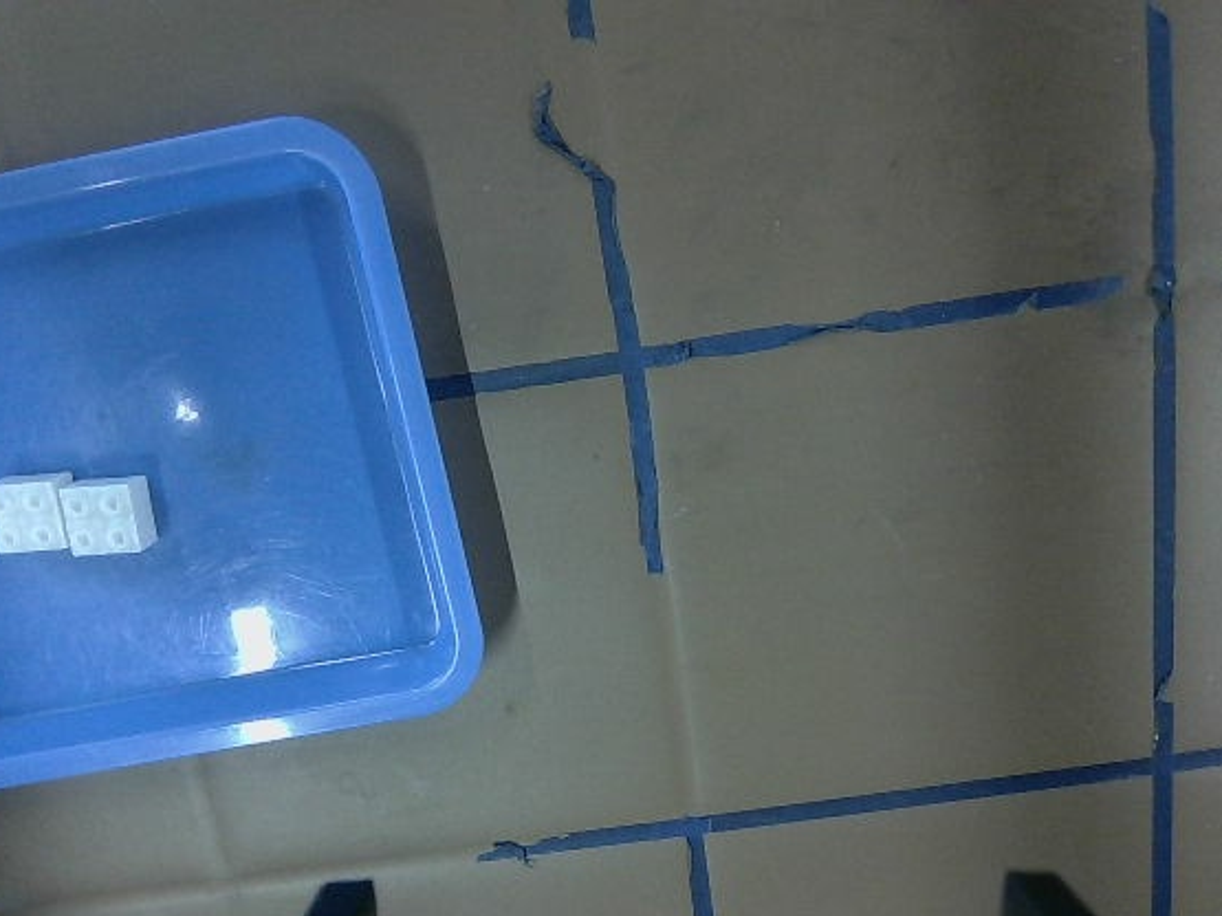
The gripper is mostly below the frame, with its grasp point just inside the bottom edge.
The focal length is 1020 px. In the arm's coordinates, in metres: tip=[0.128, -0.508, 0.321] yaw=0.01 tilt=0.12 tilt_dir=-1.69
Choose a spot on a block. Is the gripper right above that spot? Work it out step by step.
Block: at (23, 505)
Where the gripper would land: (645, 508)
Error right in the picture: about -0.281 m
Error up in the picture: about 0.009 m
Picture right, in the arm's axes = (cos(yaw), sin(yaw)) = (cos(0.01), sin(0.01)) = (1.000, 0.010)
Picture up, in the arm's axes = (-sin(yaw), cos(yaw)) = (-0.010, 1.000)
Move = error right * picture right + error up * picture up = -0.281 * (1.000, 0.010) + 0.009 * (-0.010, 1.000) = (-0.281, 0.006) m
New position = tip + move = (0.128, -0.508) + (-0.281, 0.006) = (-0.153, -0.502) m
Distance to move = sqrt((-0.281)^2 + 0.006^2) = 0.281 m
Lined up (within 0.02 m)? 0.281 >= 0.02, so no
